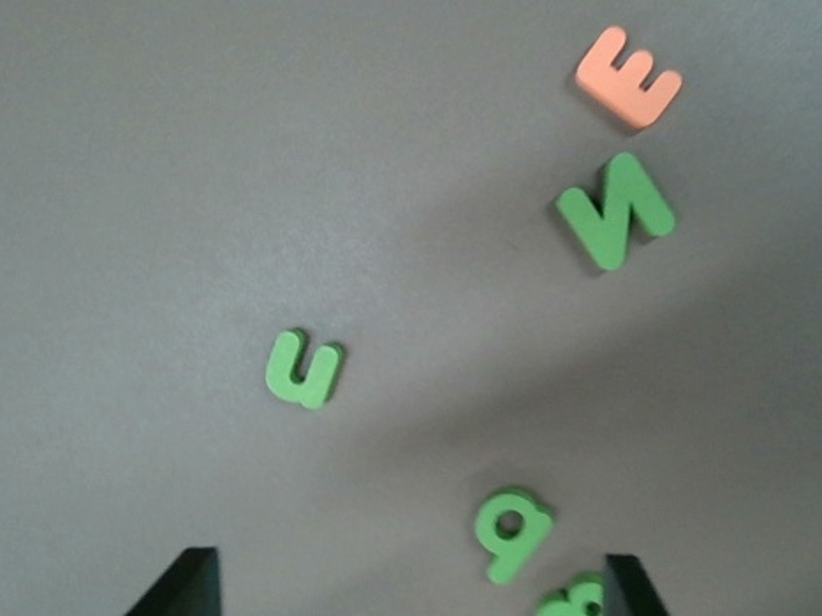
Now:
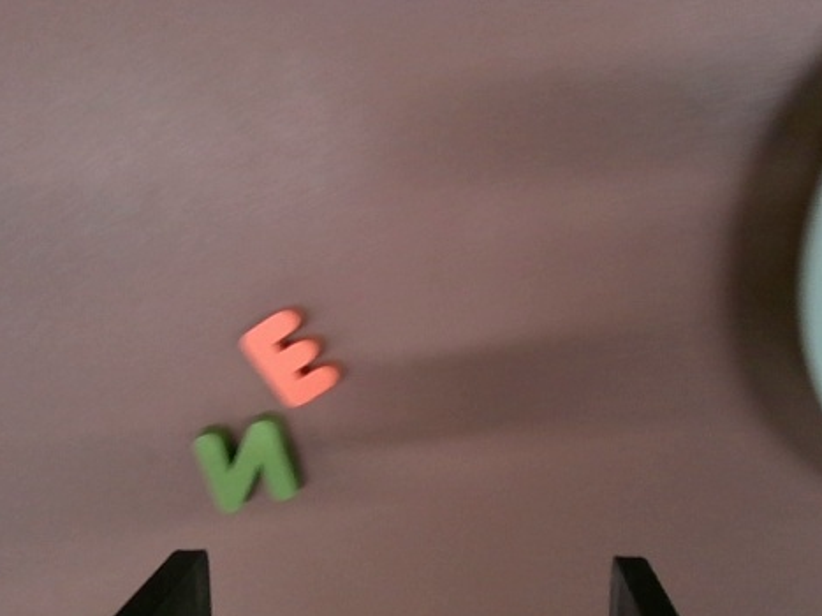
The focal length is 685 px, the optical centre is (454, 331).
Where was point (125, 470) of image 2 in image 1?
[492, 267]
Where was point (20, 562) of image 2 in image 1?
[411, 409]
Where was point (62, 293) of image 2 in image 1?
[390, 98]
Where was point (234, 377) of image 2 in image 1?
[574, 125]
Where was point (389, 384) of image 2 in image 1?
[731, 76]
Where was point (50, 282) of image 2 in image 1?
[377, 91]
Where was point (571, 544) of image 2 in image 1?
out of view
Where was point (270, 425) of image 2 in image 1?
[628, 156]
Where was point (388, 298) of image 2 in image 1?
out of view
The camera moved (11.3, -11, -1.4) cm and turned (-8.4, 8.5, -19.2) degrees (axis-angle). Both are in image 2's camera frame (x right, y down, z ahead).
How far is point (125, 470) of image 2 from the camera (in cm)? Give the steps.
Match in image 1: (492, 267)
Lens distortion: small
Corrected for the turn = (492, 267) rotated by (8.4, -8.5, 19.2) degrees = (428, 165)
Disparity in y = 165 - 470 = -305 px
Pixels from centre = 165 - 331 = -166 px
Depth = (focal length · move down - pixels from centre · move ahead) / disparity = (685 · (-11) - (-166) · (-1.4)) / (-305) = (-7535 - 232.4) / (-305) = -7767.4 / (-305) = 25.5 cm
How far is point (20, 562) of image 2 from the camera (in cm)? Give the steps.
Match in image 1: (411, 409)
Lens distortion: small
Corrected for the turn = (411, 409) rotated by (8.4, -8.5, 19.2) degrees = (302, 275)
Disparity in y = 275 - 562 = -287 px
Pixels from centre = 275 - 331 = -56 px
Depth = (focal length · move down - pixels from centre · move ahead) / disparity = (685 · (-11) - (-56) · (-1.4)) / (-287) = (-7535 - 78.4) / (-287) = -7613.4 / (-287) = 26.5 cm
